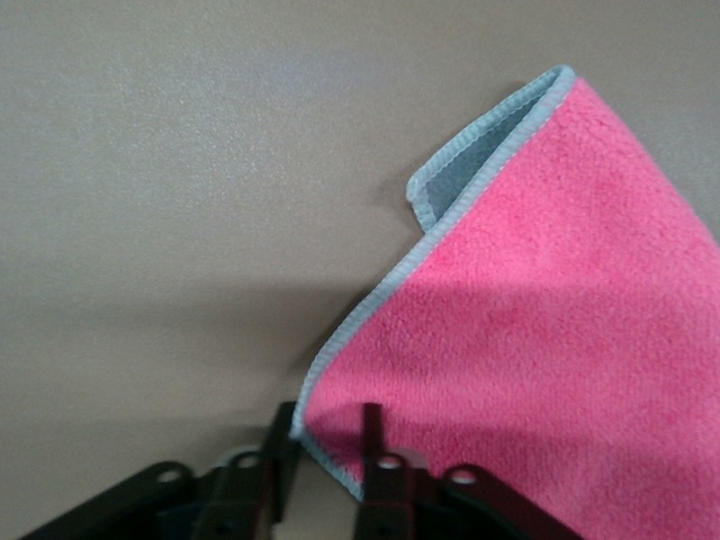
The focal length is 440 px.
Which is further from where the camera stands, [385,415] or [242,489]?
[385,415]

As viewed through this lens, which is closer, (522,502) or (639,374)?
(522,502)

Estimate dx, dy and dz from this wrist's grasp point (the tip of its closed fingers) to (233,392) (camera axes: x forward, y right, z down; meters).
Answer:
(-0.008, -0.036, -0.017)

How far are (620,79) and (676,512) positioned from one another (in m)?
0.16

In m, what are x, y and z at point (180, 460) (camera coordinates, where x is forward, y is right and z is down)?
(0.156, -0.066, 0.068)

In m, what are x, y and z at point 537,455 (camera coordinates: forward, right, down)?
(0.154, 0.062, 0.065)

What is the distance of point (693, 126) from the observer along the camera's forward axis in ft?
0.53

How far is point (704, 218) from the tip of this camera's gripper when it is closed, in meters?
0.16

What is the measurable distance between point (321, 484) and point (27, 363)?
4.39 inches

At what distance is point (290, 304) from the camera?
0.507 feet

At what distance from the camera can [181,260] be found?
15.0cm

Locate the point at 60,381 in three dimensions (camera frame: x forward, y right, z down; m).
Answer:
(0.150, -0.106, 0.038)

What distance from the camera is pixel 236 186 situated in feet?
0.49

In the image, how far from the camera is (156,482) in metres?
0.11

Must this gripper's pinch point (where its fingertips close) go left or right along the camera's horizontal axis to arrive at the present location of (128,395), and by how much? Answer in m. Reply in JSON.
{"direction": "left", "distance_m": 0.072}

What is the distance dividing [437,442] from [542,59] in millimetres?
142

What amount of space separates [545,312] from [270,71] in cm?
12.6

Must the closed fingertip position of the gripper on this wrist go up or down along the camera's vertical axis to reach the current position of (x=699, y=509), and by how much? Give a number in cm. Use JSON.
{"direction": "down", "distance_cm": 2.6}

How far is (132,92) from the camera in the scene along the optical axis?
0.471ft

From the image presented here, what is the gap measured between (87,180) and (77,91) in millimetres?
29

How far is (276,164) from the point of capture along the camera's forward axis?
150 mm

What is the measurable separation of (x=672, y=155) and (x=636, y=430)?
102 mm

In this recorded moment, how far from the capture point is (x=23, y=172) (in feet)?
0.47

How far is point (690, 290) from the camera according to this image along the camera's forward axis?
5.91 inches
